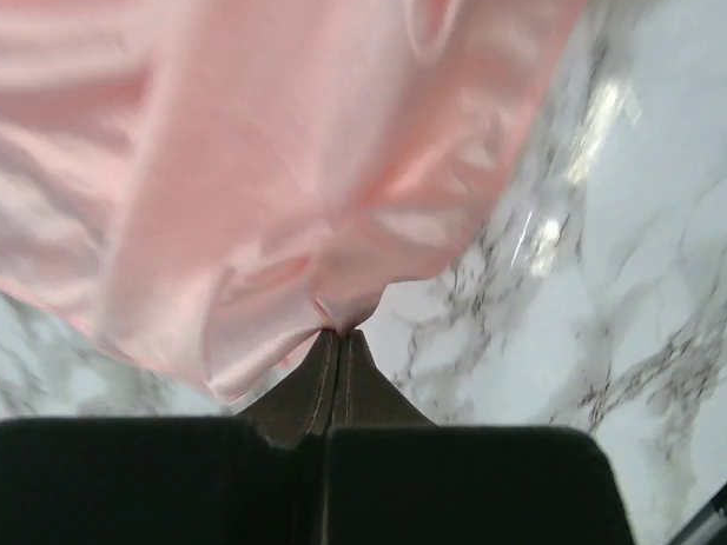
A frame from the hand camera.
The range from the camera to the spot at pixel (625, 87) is 19.3 cm.
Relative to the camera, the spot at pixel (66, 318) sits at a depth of 31.3 cm.
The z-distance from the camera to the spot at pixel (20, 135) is 24.9 cm.
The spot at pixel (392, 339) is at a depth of 27.6 cm.
